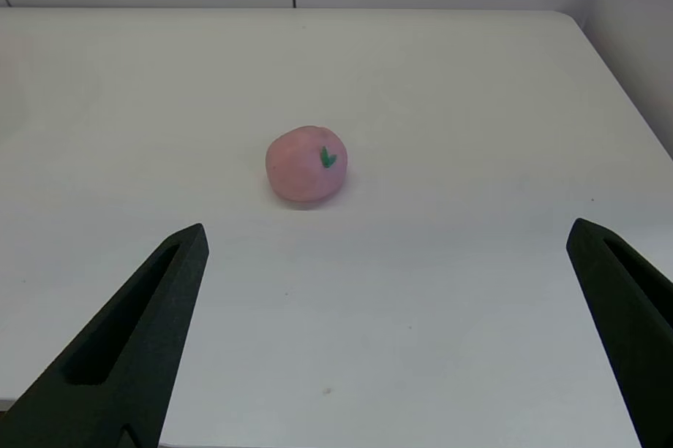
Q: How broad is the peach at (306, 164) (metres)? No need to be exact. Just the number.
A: 0.06
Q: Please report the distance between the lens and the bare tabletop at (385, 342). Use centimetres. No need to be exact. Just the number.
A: 28
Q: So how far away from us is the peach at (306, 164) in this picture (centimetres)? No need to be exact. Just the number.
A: 34
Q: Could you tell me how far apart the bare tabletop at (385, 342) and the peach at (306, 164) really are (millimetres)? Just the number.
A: 138
